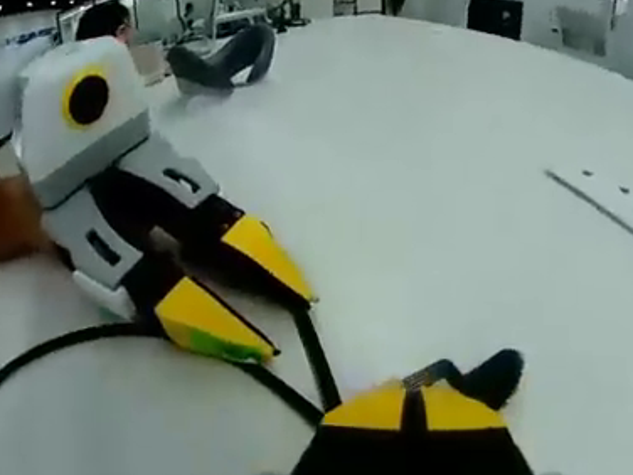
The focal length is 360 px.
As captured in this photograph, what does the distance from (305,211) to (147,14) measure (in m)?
6.687

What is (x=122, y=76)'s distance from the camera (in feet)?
0.462

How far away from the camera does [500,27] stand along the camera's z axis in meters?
1.868

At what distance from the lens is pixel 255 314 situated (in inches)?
6.33

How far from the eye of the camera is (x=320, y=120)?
1.105 ft

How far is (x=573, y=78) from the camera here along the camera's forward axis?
45.3 centimetres

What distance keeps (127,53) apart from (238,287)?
5.20 inches

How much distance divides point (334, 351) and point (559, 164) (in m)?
0.225

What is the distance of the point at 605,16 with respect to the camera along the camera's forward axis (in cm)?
125.1

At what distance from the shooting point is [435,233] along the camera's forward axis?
18.7cm

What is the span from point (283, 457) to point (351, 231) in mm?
125

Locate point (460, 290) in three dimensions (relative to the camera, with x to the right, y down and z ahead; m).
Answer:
(0.065, 0.025, 0.153)

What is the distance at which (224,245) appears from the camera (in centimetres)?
14.9

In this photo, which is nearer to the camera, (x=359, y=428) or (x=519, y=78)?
(x=359, y=428)

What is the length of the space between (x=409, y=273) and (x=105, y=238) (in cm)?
14.4

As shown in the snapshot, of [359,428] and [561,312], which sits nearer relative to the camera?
[359,428]

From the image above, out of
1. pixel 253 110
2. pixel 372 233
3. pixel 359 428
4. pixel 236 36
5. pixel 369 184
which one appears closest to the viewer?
pixel 359 428

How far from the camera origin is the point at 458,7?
1.018 m

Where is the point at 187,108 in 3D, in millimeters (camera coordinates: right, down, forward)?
(-184, -167, 441)

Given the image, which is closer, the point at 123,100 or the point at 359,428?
the point at 359,428

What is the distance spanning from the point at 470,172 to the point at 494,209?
1.79 inches

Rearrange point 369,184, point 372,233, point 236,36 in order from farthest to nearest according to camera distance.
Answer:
point 236,36
point 369,184
point 372,233

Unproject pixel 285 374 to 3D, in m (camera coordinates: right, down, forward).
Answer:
(-0.015, 0.054, 0.135)
